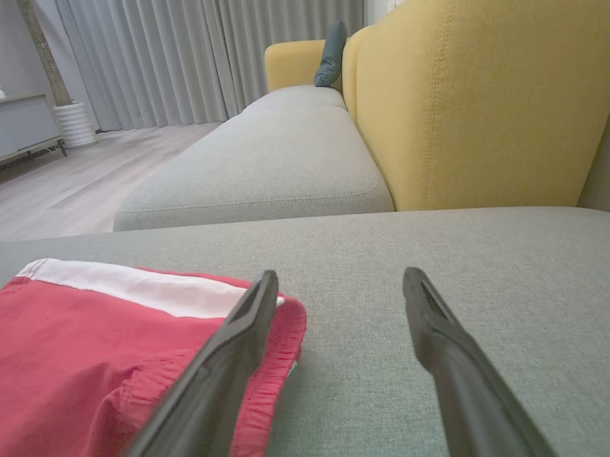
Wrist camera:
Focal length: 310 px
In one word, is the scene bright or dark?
Bright

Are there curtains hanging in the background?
Yes, there are.

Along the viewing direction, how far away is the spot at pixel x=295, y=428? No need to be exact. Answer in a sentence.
The distance between the lens and the spot at pixel x=295, y=428 is 17 cm.

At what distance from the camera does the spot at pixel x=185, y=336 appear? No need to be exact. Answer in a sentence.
From the viewpoint of this photo, the spot at pixel x=185, y=336 is 20 cm away.

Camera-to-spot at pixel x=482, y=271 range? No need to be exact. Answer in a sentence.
The spot at pixel x=482, y=271 has a depth from the camera of 27 cm.

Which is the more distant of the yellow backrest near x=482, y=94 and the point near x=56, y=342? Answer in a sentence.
Of the yellow backrest near x=482, y=94 and the point near x=56, y=342, the camera is farther from the yellow backrest.

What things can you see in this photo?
A sofa, a cushion, a red and white cloth item, curtains, a white plant pot, a cabinet and two gripper fingers are in view.

